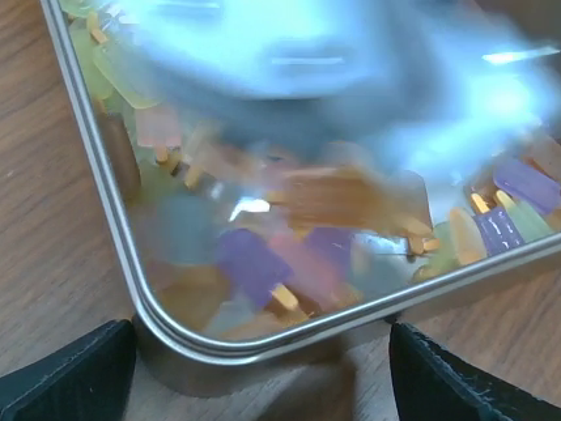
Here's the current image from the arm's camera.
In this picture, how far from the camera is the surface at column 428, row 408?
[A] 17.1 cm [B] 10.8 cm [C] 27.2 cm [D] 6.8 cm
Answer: [B]
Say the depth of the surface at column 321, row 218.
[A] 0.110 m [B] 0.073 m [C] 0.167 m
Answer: [C]
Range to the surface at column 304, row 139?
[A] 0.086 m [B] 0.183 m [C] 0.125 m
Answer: [B]
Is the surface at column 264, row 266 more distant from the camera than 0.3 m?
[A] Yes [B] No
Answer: [B]
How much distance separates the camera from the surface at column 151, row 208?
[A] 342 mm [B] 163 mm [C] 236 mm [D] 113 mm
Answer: [B]
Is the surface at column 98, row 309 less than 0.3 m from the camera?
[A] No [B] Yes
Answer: [B]
